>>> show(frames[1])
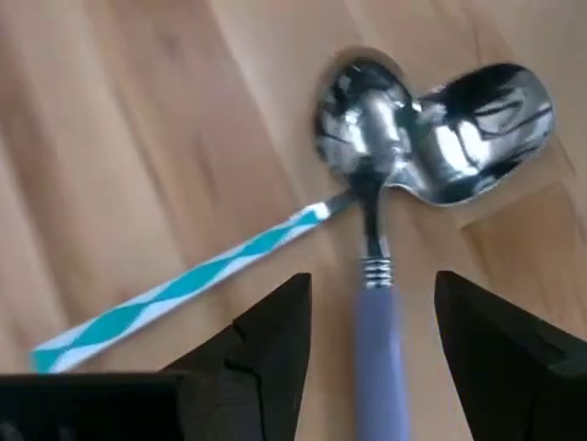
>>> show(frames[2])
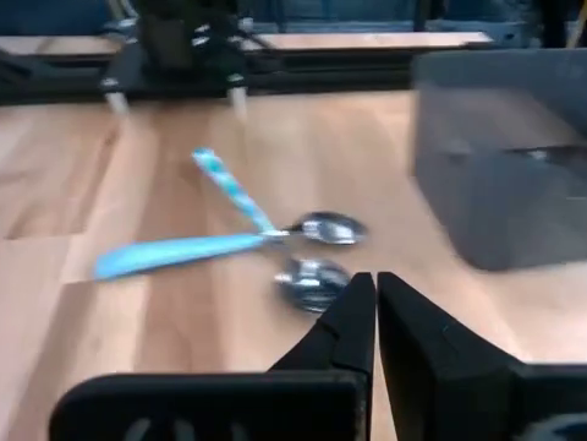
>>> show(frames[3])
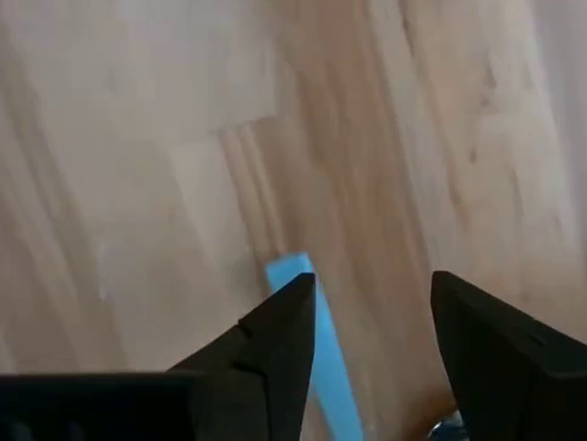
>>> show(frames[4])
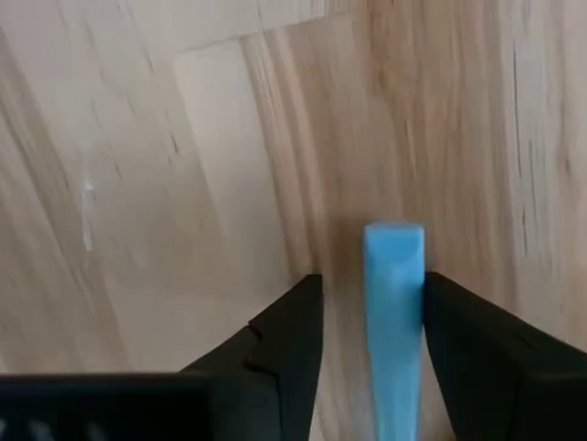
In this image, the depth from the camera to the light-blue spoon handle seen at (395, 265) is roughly 8.6 centimetres.
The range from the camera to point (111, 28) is 8.6 centimetres.
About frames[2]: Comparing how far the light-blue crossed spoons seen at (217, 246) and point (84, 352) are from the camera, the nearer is point (84, 352).
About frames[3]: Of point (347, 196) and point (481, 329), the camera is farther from point (347, 196).
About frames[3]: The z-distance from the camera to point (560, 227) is 13.8 centimetres.
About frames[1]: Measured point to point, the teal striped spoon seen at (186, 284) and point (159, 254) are 1.8 centimetres apart.
